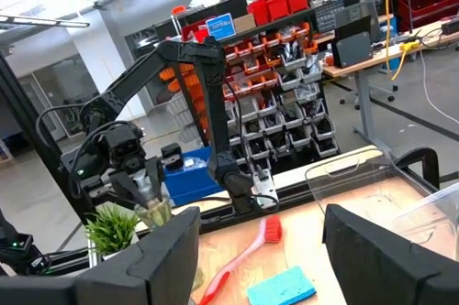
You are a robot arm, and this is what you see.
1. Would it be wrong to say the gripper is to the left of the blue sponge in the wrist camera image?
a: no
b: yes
a
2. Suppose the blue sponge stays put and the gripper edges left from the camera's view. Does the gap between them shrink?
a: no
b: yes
a
